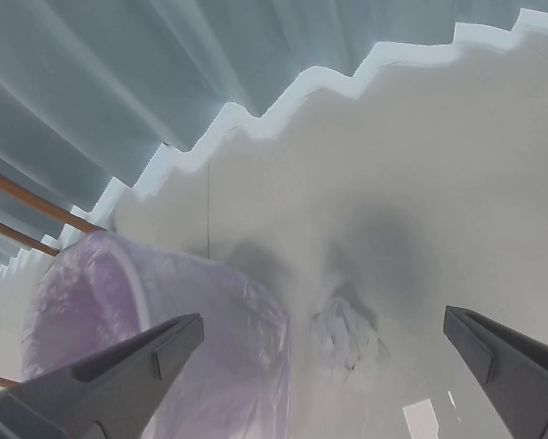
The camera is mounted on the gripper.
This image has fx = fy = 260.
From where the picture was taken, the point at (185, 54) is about 46.2 centimetres away.
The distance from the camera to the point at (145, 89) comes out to 43.6 centimetres.
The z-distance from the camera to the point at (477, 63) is 37.7 centimetres.
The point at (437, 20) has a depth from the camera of 35.6 centimetres.
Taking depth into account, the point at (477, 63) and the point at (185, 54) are 60.9 centimetres apart.
